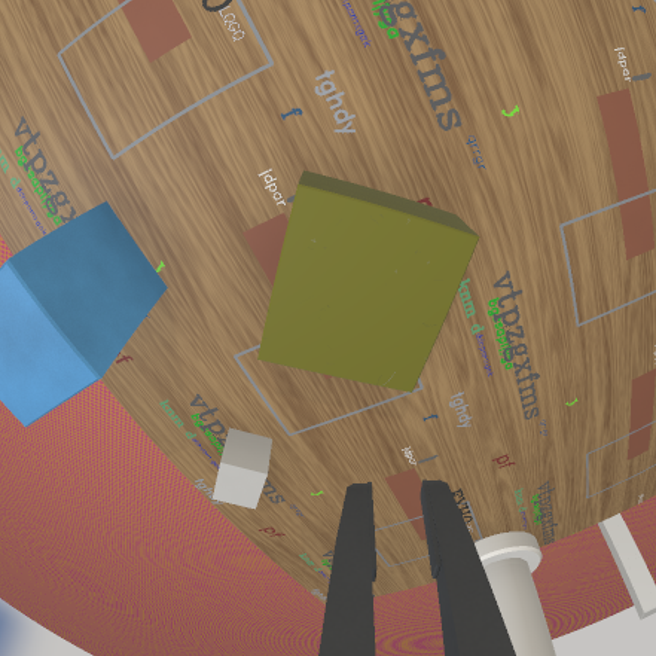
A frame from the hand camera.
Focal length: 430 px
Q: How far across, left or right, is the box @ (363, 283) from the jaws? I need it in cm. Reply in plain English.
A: Taken left-right from the claw, the box @ (363, 283) is located 0.3 centimeters to the left.
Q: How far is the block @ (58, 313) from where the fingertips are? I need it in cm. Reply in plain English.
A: Right now, the block @ (58, 313) is 13.5 centimeters from the gripper tips.
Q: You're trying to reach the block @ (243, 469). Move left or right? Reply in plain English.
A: In this image, the block @ (243, 469) sits on the gripper's left.
